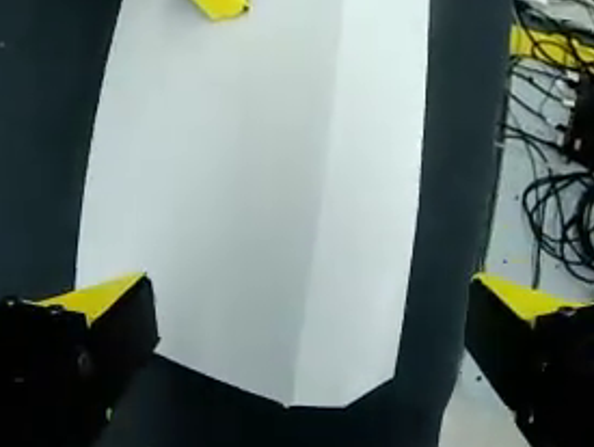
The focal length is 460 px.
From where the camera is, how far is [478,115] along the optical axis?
26.5 cm

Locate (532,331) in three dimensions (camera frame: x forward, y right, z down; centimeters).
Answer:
(8.0, 4.5, 2.3)

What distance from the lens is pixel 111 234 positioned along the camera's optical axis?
8.41 inches

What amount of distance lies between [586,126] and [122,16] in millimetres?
1041

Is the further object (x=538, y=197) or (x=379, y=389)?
(x=538, y=197)

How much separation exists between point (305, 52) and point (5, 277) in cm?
25.5

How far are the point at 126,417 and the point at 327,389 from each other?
0.177 m

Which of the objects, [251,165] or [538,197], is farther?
[538,197]

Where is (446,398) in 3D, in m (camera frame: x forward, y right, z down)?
(0.272, 0.093, 0.118)

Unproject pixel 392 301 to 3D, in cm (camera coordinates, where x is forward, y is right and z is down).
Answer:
(18.3, 3.8, 3.3)

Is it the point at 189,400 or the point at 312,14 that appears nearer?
the point at 312,14

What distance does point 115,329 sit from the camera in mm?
96

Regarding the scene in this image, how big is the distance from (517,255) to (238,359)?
2.985ft

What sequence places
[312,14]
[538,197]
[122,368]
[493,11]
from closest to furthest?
[122,368] < [312,14] < [493,11] < [538,197]

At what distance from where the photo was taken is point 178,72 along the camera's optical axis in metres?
0.198

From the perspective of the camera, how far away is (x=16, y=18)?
26.3 centimetres

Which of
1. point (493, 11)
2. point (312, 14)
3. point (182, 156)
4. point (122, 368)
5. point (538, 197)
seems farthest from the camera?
point (538, 197)

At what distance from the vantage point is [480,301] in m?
0.105

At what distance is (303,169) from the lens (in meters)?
0.167

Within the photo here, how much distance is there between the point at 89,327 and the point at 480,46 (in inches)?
10.83

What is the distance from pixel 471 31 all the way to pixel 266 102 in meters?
0.171

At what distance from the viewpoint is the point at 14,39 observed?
26.3cm

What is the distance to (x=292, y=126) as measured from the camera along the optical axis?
170 mm
